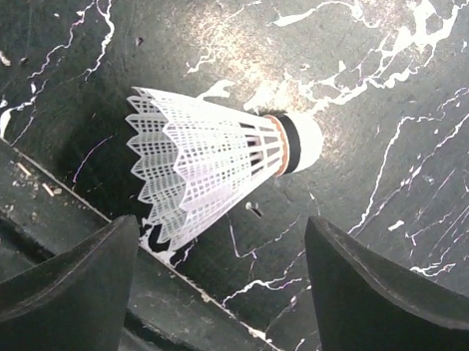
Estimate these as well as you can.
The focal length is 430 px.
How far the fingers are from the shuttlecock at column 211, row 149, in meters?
approximately 0.028 meters
